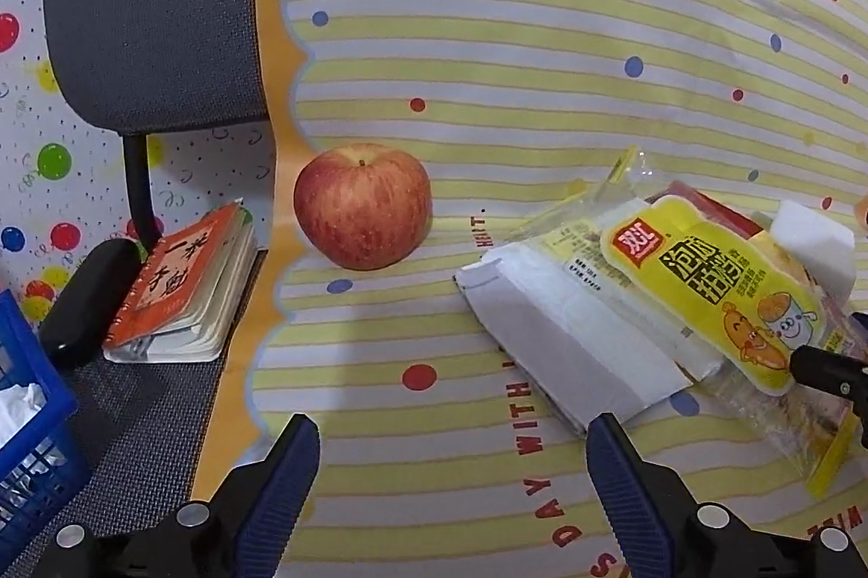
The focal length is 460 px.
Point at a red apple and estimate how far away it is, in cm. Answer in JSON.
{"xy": [365, 205], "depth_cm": 22.8}
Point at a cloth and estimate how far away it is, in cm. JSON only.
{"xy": [521, 59], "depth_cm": 24.3}
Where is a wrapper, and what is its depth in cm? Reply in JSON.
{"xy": [715, 283], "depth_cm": 20.4}
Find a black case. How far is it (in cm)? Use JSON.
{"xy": [89, 298], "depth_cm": 21.0}
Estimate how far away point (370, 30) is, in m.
0.228
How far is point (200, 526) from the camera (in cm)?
6.7
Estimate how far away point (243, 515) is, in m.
0.074
